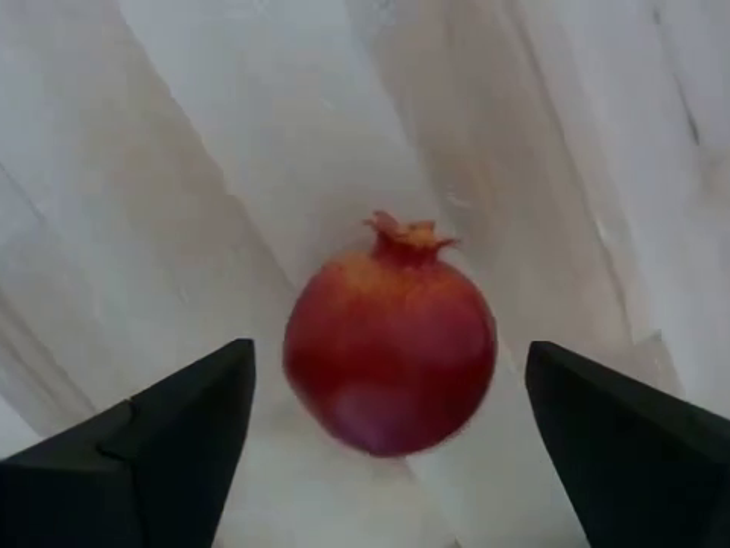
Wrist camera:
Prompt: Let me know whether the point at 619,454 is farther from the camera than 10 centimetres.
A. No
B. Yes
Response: A. No

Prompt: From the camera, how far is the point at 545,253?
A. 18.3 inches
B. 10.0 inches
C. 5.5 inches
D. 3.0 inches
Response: C. 5.5 inches

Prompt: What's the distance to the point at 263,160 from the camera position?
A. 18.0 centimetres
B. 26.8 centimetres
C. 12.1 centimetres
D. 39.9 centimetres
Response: C. 12.1 centimetres

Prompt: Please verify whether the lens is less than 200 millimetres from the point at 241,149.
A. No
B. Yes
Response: B. Yes

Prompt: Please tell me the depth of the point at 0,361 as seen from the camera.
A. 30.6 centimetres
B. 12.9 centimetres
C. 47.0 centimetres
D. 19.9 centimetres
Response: B. 12.9 centimetres

